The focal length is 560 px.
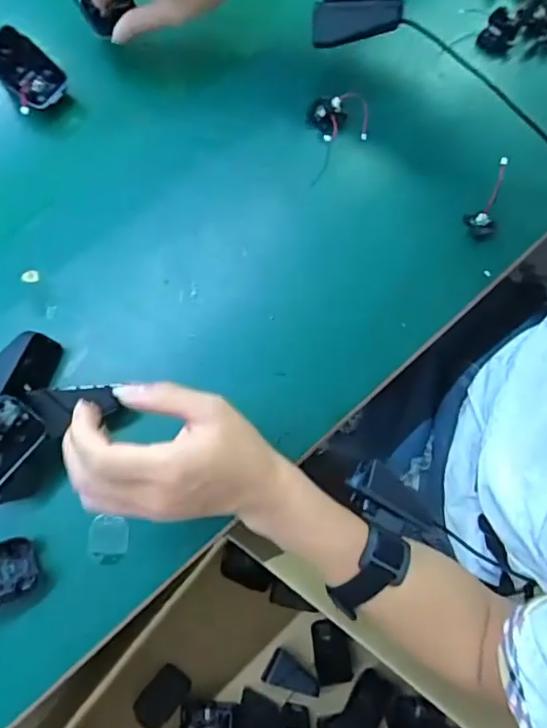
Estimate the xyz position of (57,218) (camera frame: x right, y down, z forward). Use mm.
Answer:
(-187, -126, 480)

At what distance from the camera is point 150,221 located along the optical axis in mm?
477

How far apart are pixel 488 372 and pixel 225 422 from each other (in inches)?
12.16

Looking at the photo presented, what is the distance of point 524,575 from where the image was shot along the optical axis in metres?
0.486

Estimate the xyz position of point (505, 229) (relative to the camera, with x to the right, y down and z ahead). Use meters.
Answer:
(0.200, -0.116, 0.477)

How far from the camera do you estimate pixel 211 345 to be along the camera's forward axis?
483mm

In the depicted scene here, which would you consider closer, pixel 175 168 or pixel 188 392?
pixel 188 392

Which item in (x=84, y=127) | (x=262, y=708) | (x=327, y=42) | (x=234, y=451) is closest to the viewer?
(x=234, y=451)

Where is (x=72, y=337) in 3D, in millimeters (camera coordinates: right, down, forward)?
(-163, -21, 451)

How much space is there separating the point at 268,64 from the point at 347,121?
95mm

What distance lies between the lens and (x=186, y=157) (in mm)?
495

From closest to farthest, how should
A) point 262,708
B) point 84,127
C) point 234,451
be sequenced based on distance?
point 234,451 < point 84,127 < point 262,708

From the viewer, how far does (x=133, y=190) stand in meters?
0.486

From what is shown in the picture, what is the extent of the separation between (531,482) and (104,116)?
1.605 ft

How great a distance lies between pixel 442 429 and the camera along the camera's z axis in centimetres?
55.7

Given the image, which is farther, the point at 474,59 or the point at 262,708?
the point at 262,708

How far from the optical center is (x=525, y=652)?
33.6 cm

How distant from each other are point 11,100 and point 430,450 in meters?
0.509

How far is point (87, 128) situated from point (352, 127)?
0.238 meters

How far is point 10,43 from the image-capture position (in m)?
0.480

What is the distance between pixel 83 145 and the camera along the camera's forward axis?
0.495 metres

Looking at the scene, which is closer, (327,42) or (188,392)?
(188,392)

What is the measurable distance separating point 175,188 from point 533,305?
1.311ft
